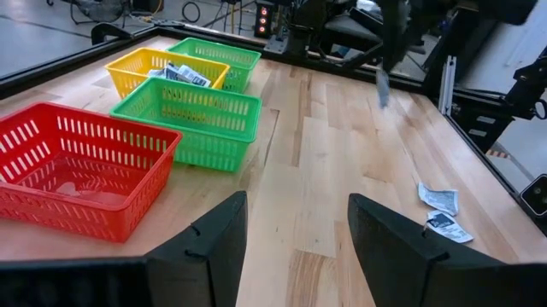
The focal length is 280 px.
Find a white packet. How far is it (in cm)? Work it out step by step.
Pixel: (441, 199)
Edge pixels: (419, 195), (457, 203)
Span in the image = sqrt((457 - 419)^2 + (203 - 195)^2) = 39 px
Physical span: about 5.4 cm
Distance = focal length * physical span / span in the image = 280 * 5.4 / 39 = 38.8 cm
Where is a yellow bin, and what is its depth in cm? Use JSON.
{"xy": [147, 60], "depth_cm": 48.6}
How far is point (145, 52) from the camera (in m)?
0.481
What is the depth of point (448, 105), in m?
0.634
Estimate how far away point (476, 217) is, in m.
0.360
